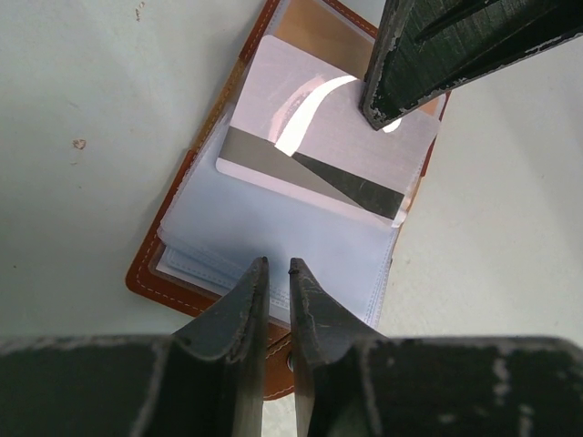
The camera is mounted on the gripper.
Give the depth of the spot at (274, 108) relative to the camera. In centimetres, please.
15.4 cm.

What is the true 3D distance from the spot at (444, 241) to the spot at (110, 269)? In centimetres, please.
15.8 cm.

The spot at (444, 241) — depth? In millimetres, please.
203 mm.

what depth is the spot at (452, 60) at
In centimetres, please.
13.9 cm.

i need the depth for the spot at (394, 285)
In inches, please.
7.4 in.

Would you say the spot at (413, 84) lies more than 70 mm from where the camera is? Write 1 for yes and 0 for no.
1

